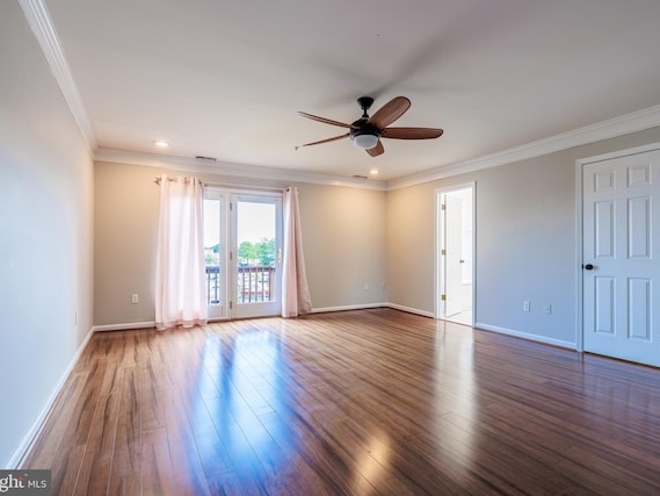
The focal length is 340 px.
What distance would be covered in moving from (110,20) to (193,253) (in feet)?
11.3

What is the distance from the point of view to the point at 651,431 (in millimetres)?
2066

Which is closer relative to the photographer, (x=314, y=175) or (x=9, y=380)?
(x=9, y=380)

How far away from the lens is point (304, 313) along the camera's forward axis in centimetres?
600

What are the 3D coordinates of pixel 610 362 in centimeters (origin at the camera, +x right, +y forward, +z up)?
(293, 339, -120)

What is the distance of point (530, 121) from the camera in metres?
3.50

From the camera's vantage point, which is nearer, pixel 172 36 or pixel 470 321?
pixel 172 36

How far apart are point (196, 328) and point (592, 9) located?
534cm

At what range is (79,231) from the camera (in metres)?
3.69

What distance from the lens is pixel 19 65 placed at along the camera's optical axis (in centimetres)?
188

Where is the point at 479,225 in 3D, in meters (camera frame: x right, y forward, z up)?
(2.25, 4.96, 0.33)

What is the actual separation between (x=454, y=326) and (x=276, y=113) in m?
3.89

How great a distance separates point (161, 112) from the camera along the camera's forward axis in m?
3.45

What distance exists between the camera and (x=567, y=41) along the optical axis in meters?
2.16

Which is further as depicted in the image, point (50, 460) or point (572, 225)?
point (572, 225)

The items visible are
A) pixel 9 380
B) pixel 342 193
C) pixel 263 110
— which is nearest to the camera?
pixel 9 380

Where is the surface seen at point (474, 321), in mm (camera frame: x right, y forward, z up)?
(2196, 4986, -1104)

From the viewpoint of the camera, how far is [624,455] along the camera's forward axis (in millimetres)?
1822

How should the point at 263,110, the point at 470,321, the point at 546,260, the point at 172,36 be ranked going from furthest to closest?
the point at 470,321, the point at 546,260, the point at 263,110, the point at 172,36

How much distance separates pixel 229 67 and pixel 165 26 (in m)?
0.52

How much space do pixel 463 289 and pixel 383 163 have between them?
10.4ft

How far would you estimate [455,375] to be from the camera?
3059mm

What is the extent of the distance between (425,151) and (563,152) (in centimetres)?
164
